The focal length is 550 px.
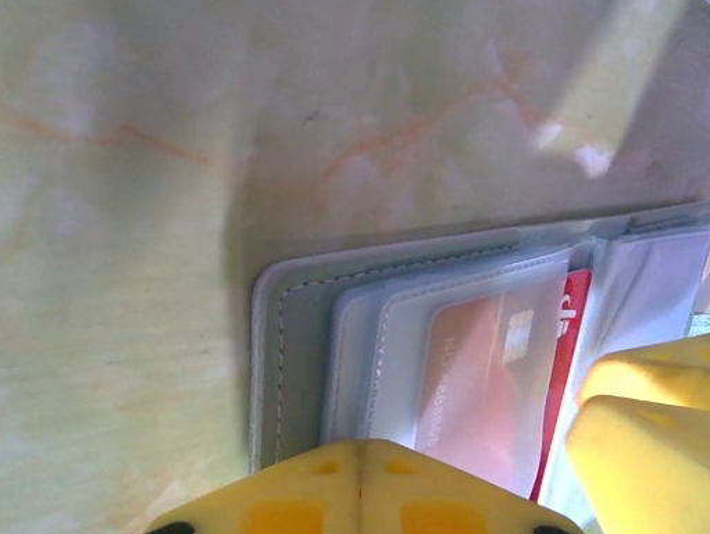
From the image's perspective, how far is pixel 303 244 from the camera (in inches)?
3.21

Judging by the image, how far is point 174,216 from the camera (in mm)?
68

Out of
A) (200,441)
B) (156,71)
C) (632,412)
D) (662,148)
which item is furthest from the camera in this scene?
(662,148)

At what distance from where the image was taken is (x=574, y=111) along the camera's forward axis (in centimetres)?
11.3

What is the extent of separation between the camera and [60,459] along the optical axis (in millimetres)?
69

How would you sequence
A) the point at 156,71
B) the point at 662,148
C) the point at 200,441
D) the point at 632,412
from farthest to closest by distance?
1. the point at 662,148
2. the point at 632,412
3. the point at 200,441
4. the point at 156,71

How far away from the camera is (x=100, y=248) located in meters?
0.064

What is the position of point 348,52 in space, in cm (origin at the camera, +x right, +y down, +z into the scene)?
(-0.1, -3.0, 7.6)

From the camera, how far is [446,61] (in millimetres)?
87

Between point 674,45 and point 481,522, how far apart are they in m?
0.122

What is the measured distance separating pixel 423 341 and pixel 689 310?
0.122 meters

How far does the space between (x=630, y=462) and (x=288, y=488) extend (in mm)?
65

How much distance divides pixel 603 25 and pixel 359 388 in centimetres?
8.7

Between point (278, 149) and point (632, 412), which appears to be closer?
point (278, 149)

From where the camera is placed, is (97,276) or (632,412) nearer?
(97,276)

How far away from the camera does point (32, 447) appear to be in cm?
6.6

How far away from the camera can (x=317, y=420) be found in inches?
3.52

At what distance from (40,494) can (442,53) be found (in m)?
0.084

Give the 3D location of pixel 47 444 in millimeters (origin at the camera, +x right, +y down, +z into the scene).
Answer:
(-38, 22, 67)

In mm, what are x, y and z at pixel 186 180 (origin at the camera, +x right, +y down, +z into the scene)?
(-21, -11, 67)

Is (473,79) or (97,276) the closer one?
(97,276)

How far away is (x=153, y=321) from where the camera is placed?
71mm

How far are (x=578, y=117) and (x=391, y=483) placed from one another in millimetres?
84
